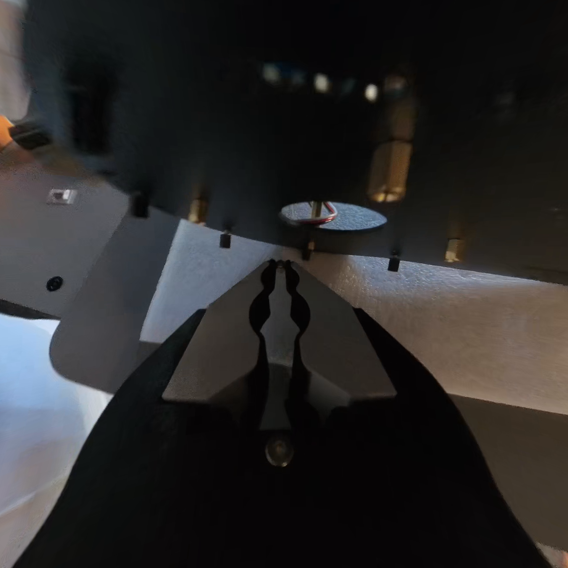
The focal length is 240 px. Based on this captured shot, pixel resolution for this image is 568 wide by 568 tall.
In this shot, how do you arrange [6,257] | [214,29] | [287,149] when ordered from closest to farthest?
[214,29] → [287,149] → [6,257]

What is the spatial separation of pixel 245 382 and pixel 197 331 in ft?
0.094

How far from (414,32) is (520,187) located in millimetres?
43

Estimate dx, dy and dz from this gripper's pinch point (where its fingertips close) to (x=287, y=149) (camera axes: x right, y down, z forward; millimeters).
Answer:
(2, -13, -107)

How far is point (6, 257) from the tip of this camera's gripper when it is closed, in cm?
75.2

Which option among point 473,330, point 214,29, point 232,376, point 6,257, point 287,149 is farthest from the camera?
point 6,257

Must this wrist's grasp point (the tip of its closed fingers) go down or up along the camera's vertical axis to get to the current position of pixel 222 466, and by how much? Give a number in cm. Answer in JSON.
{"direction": "down", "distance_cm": 5.0}

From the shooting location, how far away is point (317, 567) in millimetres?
37

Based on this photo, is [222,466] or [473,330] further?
[473,330]

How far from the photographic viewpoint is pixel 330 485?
45 mm

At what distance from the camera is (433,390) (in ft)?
0.216

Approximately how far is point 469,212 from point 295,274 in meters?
0.072

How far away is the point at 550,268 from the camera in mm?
113

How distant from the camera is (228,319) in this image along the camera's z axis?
0.298ft

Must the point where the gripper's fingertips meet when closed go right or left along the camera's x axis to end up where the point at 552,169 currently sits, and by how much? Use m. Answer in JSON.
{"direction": "right", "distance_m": 0.048}

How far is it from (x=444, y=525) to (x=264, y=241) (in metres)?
0.140

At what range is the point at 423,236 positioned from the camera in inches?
3.65

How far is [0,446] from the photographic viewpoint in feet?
0.465

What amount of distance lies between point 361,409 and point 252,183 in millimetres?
67

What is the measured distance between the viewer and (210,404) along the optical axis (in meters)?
0.063

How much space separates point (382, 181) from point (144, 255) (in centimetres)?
17.3

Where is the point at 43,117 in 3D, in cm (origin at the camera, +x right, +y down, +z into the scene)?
(-4.0, -2.8, 3.9)

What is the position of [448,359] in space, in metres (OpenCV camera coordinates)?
(0.100, 0.046, 0.145)

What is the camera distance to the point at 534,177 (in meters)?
0.044

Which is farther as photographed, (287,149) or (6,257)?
(6,257)

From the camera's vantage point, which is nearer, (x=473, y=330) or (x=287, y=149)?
(x=287, y=149)

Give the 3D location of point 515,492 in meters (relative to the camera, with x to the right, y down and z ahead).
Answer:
(0.122, 0.110, 0.125)
